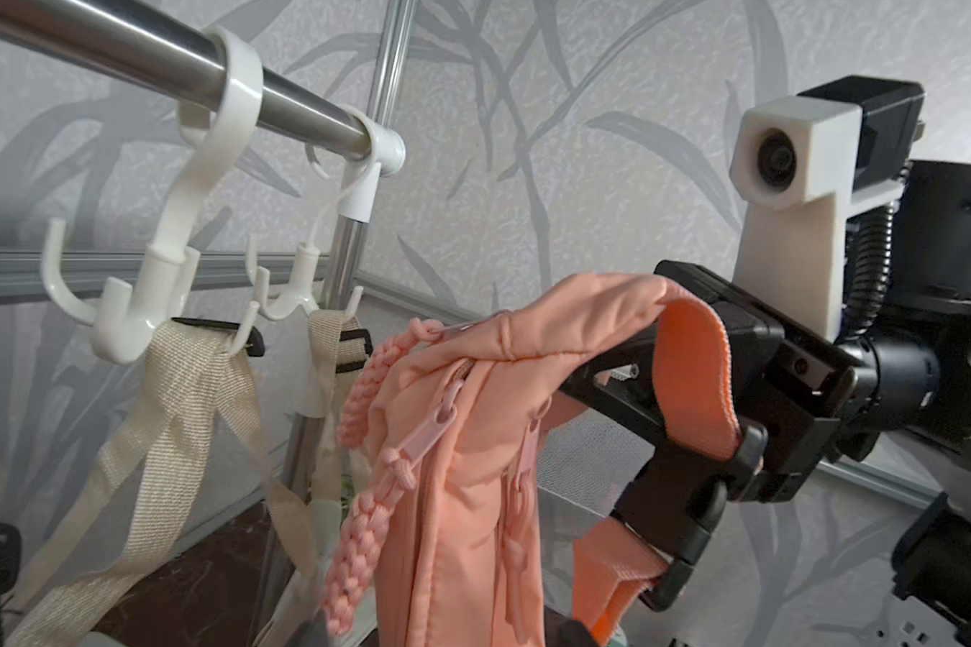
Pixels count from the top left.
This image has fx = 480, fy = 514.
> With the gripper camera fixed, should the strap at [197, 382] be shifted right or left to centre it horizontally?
Right.
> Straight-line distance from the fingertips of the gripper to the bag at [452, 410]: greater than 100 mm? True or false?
False.
